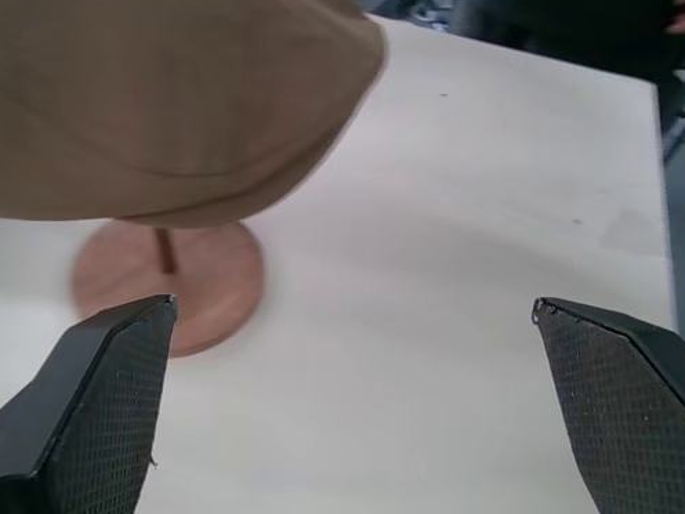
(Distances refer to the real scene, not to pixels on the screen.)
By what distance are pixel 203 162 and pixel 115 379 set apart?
0.162 metres

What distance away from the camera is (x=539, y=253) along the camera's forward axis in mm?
461

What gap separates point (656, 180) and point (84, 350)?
600 mm

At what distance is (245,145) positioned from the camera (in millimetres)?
229

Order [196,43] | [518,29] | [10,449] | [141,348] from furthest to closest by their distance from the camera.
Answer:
[518,29], [196,43], [141,348], [10,449]

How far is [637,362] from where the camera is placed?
77 mm

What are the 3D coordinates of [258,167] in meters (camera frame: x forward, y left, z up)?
(0.236, 0.036, 0.039)

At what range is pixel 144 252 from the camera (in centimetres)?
40.1

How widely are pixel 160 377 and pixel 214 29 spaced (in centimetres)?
16.1

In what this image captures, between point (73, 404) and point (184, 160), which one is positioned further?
point (184, 160)

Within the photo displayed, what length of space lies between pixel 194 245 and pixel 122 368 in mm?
348

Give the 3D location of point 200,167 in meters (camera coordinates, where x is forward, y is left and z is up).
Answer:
(0.223, 0.058, 0.037)

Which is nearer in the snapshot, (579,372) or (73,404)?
(73,404)

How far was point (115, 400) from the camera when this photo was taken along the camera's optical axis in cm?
7.1

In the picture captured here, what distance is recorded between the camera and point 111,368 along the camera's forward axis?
7.1cm

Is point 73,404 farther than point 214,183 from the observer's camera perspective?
No

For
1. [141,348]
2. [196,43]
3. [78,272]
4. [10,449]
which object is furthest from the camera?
[78,272]

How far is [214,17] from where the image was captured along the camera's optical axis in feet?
0.691

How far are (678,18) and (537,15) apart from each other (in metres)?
0.194

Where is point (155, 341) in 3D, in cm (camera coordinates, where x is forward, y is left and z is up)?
(9.1, 3.2, -1.5)

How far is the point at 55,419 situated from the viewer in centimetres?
6.0

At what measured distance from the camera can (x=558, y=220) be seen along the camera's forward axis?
0.493 m
